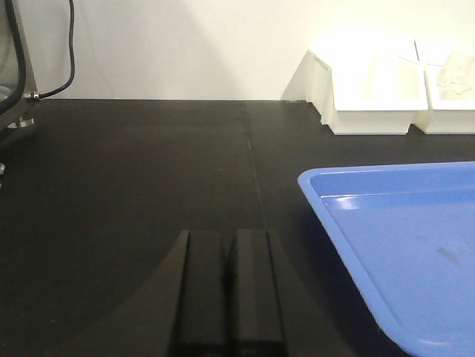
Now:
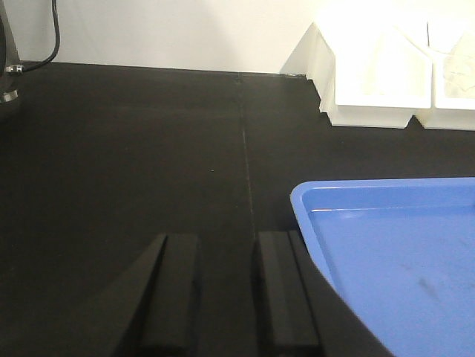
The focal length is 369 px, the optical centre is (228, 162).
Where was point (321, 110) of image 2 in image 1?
[323, 123]
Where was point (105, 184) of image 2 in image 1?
[115, 183]
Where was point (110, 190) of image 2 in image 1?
[119, 187]
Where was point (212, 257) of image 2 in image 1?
[223, 237]
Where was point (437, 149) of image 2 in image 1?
[440, 148]
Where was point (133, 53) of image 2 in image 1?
[141, 86]
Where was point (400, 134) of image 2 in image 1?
[402, 139]
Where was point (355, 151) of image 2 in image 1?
[359, 152]
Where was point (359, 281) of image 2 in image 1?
[375, 251]
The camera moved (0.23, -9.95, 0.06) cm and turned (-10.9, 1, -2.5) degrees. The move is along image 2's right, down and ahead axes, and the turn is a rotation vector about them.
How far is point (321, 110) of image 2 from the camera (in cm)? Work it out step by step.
Same point in image 1: (323, 123)
Lens distortion: small
Without the rotation = (323, 123) rotated by (10.9, -1, 2.5) degrees = (323, 54)
Shift in y = 54 − 110 = -56 px
Pixels from centre = 54 − 162 = -108 px
Depth = (focal length × move down − pixels from centre × move ahead) / shift = (369 × (-9.95) − (-108) × 0.06) / (-56) = (-3671.55 − (-6.48)) / (-56) = -3665.07 / (-56) = 65.4 cm
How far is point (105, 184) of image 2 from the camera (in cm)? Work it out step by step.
Same point in image 1: (115, 183)
Lens distortion: small
Without the rotation = (115, 183) rotated by (10.9, -1, 2.5) degrees = (108, 107)
Shift in y = 107 − 184 = -77 px
Pixels from centre = 107 − 162 = -55 px
Depth = (focal length × move down − pixels from centre × move ahead) / shift = (369 × (-9.95) − (-55) × 0.06) / (-77) = (-3671.55 − (-3.3)) / (-77) = -3668.25 / (-77) = 47.6 cm
